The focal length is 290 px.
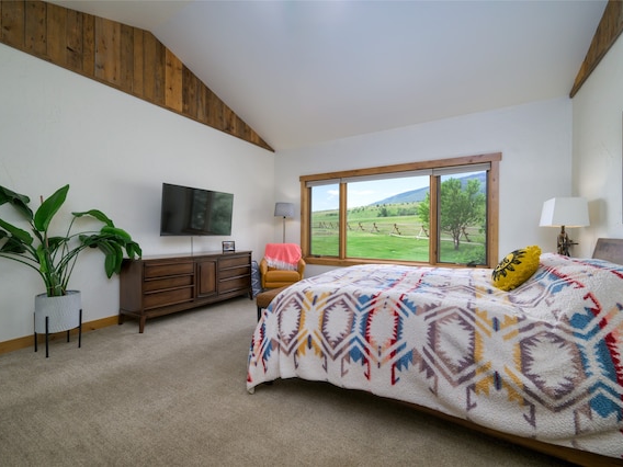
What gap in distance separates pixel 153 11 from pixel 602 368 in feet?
14.9

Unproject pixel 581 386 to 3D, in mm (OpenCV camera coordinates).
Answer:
(1033, 587, 1166)

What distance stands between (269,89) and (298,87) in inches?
17.4

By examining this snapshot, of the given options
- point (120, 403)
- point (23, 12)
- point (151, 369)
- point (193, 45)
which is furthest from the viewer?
point (193, 45)

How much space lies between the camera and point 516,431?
1246 mm

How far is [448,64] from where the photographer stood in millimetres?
3273

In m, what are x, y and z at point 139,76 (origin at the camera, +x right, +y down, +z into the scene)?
(-2.05, -1.87, 3.40)

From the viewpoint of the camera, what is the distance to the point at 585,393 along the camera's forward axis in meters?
1.16

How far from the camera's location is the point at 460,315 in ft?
4.69

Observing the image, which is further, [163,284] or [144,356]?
[163,284]

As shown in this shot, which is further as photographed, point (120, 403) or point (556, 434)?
point (120, 403)

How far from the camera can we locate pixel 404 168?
14.1ft

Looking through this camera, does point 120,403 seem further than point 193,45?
No

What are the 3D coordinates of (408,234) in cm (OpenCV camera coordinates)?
(145, 1, 447)

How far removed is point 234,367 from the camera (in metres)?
2.14

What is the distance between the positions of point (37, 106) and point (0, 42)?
517mm

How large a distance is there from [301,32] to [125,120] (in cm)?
221

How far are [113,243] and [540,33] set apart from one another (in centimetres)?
452

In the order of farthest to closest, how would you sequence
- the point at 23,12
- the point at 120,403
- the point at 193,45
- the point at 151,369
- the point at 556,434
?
the point at 193,45
the point at 23,12
the point at 151,369
the point at 120,403
the point at 556,434

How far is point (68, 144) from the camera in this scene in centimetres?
280

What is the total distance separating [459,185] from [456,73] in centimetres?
138

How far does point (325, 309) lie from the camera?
5.63ft

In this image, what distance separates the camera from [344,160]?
4814 millimetres
